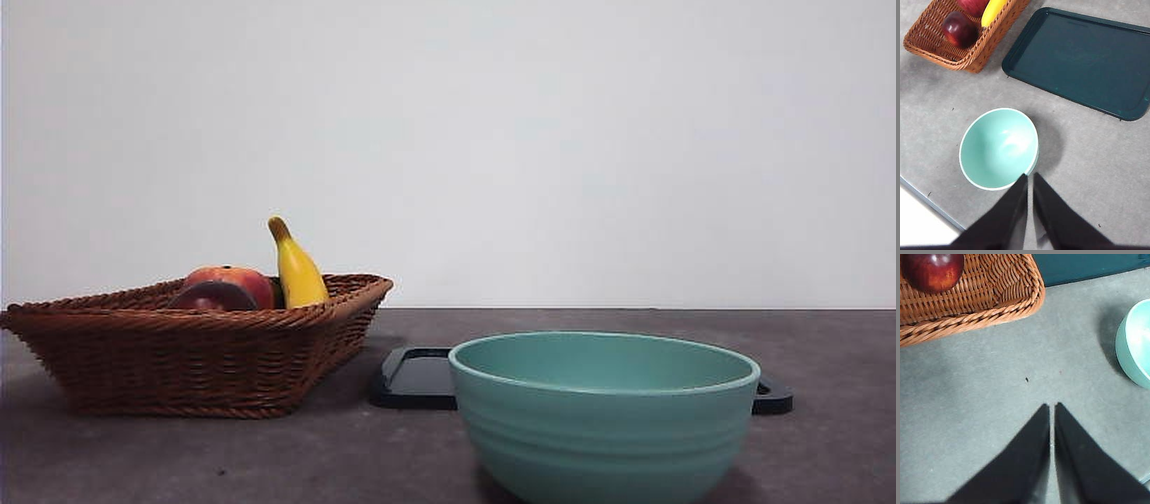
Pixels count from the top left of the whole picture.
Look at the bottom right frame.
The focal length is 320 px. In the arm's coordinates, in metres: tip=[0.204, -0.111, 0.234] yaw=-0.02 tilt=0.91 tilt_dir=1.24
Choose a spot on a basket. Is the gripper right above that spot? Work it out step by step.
Basket: at (1006, 306)
Going straight down, the gripper lands at: (972, 470)
Gap right in the picture ≈ 0.006 m
Gap up in the picture ≈ 0.141 m
Picture right, in the arm's axes = (cos(yaw), sin(yaw)) = (cos(-0.02), sin(-0.02)) = (1.000, -0.020)
Picture up, in the arm's axes = (-sin(yaw), cos(yaw)) = (0.020, 1.000)
Move = gap right × picture right + gap up × picture up = 0.006 × (1.000, -0.020) + 0.141 × (0.020, 1.000) = (0.009, 0.141) m
Target = tip + move = (0.204, -0.111) + (0.009, 0.141) = (0.213, 0.030) m
Distance to move = √(0.009² + 0.141²) = 0.141 m
Lined up (within 0.02 m)? 0.141 ≥ 0.02, so no
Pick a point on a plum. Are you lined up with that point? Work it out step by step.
Plum: at (932, 257)
Going straight down, the gripper lands at: (972, 470)
Gap right in the picture ≈ -0.067 m
Gap up in the picture ≈ 0.170 m
Picture right, in the arm's axes = (cos(yaw), sin(yaw)) = (cos(-0.02), sin(-0.02)) = (1.000, -0.020)
Picture up, in the arm's axes = (-sin(yaw), cos(yaw)) = (0.020, 1.000)
Move = gap right × picture right + gap up × picture up = -0.067 × (1.000, -0.020) + 0.170 × (0.020, 1.000) = (-0.064, 0.171) m
Target = tip + move = (0.204, -0.111) + (-0.064, 0.171) = (0.140, 0.060) m
Distance to move = √((-0.064)² + 0.171²) = 0.183 m
Lined up (within 0.02 m)? 0.183 ≥ 0.02, so no
